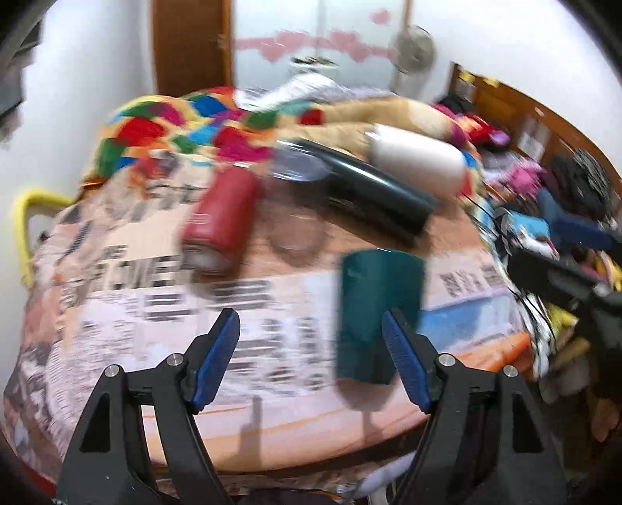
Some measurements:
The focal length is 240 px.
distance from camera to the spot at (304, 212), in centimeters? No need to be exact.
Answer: about 22 cm
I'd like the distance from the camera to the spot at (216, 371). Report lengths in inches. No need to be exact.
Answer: about 3 in
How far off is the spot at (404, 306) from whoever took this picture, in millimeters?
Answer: about 138 mm
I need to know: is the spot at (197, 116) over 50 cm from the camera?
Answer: yes
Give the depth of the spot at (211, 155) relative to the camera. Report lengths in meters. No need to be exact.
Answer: about 0.58 m
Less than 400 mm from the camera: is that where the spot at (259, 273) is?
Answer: yes
